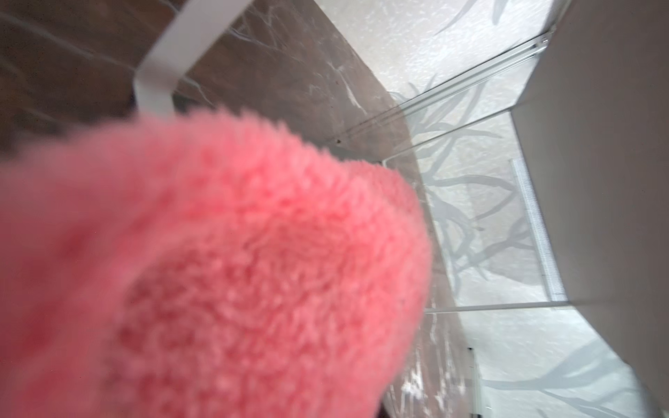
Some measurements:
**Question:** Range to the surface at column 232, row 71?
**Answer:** 0.145 m

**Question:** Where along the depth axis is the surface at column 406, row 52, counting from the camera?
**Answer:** 0.511 m

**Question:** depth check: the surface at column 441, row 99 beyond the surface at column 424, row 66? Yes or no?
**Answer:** yes

